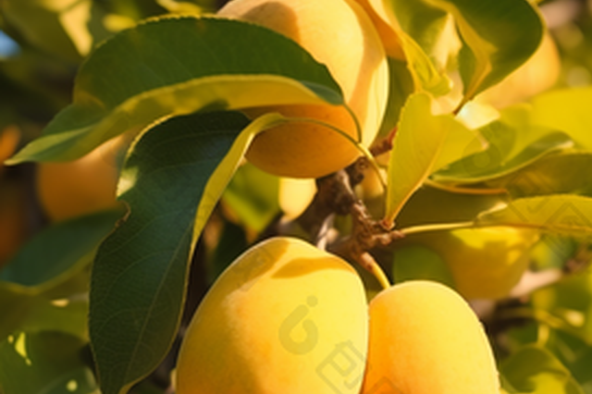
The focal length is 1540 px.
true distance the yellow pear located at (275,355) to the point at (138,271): 2 inches
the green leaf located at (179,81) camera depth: 16 inches
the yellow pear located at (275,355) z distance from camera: 16 inches
